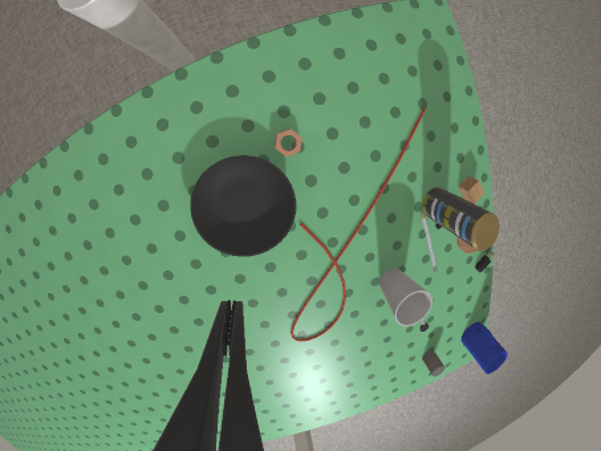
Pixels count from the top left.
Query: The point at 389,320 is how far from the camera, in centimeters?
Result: Maybe 52.8 centimeters.
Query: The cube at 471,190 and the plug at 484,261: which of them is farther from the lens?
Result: My answer is the plug.
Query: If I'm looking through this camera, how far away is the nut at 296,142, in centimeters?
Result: I'd say 37.0 centimeters.
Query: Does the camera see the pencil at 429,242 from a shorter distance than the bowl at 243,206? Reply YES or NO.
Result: NO
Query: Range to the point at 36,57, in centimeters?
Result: Looks like 73.9 centimeters.
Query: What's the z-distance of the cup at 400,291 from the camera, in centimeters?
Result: Its depth is about 42.0 centimeters.
